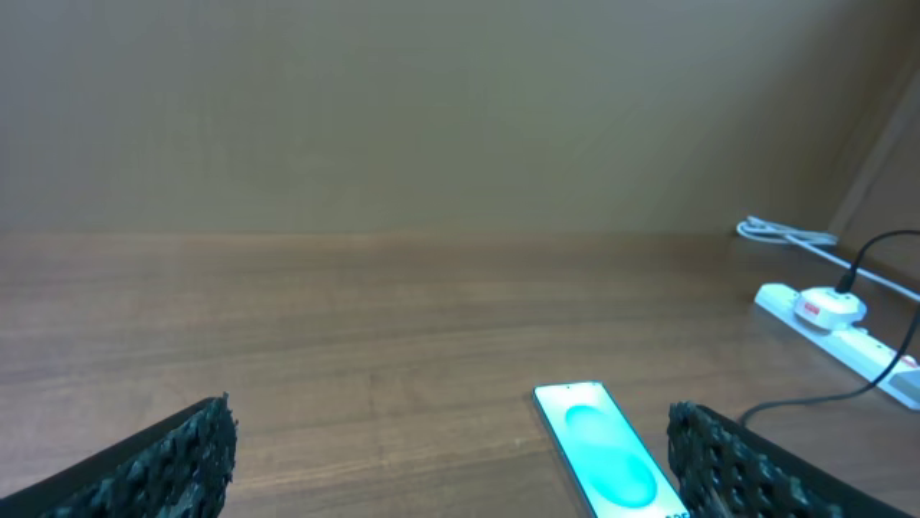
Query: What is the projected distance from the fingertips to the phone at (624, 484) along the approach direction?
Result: around 16.0 centimetres
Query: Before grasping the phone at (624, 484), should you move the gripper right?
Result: yes
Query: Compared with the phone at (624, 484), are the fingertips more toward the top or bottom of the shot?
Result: top
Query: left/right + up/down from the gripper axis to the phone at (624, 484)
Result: right by 11.9 centimetres / down by 22.1 centimetres
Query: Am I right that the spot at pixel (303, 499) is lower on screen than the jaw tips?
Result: yes
